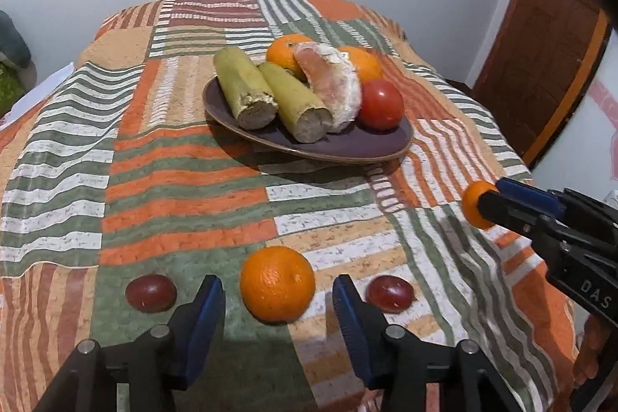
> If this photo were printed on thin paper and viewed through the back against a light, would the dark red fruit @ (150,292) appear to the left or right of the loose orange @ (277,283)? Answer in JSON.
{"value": "right"}
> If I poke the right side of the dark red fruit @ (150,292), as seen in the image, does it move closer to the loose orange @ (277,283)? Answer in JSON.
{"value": "no"}
